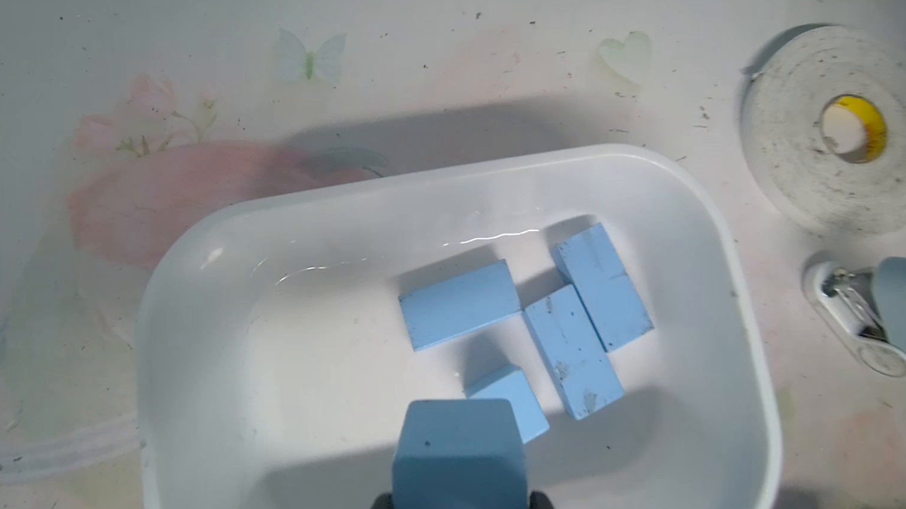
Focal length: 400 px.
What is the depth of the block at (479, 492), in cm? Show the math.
Physical size ~ 2.8 cm
Opposite edges: (392, 494), (527, 491)
Size in the image = sqrt((527 - 392)**2 + (494 - 491)**2) = 135 px
Depth = focal length * physical size / size in the image = 400 * 2.8 / 135 = 8.3 cm
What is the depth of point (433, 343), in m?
0.20
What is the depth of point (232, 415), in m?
0.20
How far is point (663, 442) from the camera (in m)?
0.22
